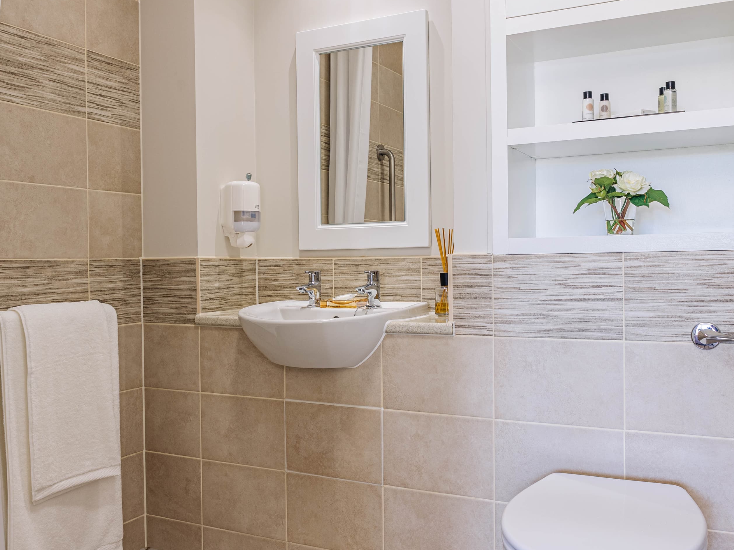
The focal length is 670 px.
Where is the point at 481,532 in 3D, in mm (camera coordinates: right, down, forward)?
(302, 681, 1767)

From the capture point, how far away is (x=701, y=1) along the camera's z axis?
1.56 m

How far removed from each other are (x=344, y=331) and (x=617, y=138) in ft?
2.81

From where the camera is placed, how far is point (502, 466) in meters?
1.75

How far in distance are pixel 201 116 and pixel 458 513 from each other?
1.46 metres

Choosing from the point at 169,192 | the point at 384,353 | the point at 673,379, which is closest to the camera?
the point at 673,379

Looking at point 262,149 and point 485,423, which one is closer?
point 485,423

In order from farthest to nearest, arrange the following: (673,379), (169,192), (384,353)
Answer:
1. (169,192)
2. (384,353)
3. (673,379)

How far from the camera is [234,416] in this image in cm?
208

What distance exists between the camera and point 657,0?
1.60m

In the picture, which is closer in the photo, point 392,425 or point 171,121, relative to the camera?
point 392,425

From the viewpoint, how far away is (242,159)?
2.38 metres

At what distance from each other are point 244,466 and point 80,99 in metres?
1.24

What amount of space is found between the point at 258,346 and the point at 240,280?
1.71 feet

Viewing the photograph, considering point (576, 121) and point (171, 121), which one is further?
point (171, 121)

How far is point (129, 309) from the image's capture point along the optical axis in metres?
2.20

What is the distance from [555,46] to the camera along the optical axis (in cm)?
183

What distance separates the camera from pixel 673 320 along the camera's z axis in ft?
5.23

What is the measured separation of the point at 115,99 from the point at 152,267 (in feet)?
1.85

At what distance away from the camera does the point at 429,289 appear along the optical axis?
2.15m

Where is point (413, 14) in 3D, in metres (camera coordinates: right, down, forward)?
(0.15, -0.83, 2.13)

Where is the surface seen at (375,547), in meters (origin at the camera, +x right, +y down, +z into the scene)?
(0.02, 0.78, 1.90)

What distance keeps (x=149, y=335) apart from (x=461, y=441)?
1115 millimetres
